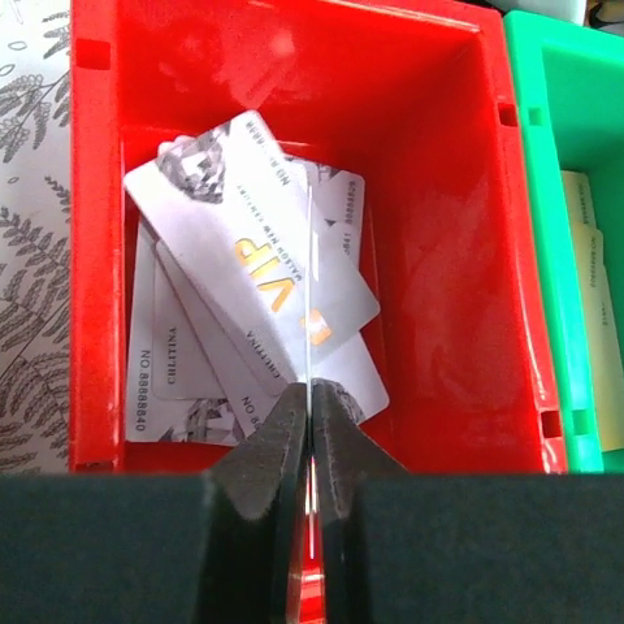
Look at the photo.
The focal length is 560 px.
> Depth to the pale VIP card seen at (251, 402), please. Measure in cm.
~18.1 centimeters
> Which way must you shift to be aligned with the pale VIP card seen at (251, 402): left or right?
left
